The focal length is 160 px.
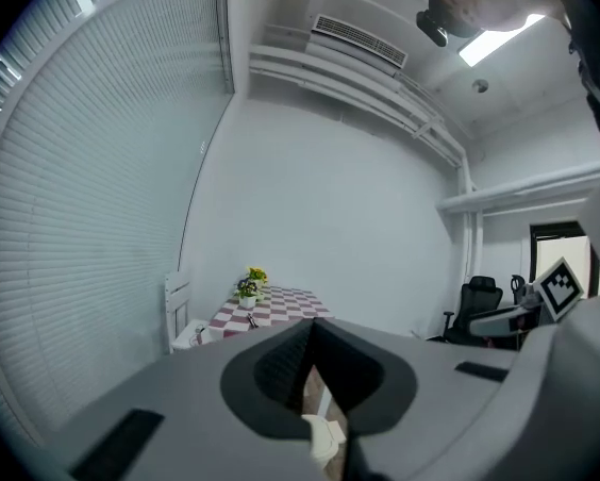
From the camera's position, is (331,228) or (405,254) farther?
(405,254)

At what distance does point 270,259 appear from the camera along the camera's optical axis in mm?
1309

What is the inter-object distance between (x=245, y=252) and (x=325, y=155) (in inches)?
46.49

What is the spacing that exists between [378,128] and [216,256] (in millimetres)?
2322

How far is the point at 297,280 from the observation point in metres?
1.345

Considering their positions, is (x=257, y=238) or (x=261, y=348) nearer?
(x=261, y=348)

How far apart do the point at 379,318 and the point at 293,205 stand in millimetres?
1463

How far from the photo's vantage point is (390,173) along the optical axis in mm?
1650

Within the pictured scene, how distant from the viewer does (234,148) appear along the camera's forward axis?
129.1 cm

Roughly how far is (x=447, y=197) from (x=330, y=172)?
6.701 feet

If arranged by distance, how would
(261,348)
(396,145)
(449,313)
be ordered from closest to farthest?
(261,348), (449,313), (396,145)

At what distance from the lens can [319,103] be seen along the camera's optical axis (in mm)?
1519

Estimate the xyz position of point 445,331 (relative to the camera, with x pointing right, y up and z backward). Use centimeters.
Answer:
(150.9, -95.9, -117.0)

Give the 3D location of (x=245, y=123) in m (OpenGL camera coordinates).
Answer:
(-0.539, 1.122, -1.324)

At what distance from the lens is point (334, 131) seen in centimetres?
152.7

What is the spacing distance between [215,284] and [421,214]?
239.9 centimetres

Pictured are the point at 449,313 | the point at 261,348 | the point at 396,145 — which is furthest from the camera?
the point at 396,145

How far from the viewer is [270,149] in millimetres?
1363

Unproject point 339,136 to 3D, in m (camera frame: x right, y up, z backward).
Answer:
(0.419, 1.128, -1.534)

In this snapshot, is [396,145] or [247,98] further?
[396,145]

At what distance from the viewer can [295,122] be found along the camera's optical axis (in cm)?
143.7

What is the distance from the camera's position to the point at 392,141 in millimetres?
1705

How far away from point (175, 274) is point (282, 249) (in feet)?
2.622
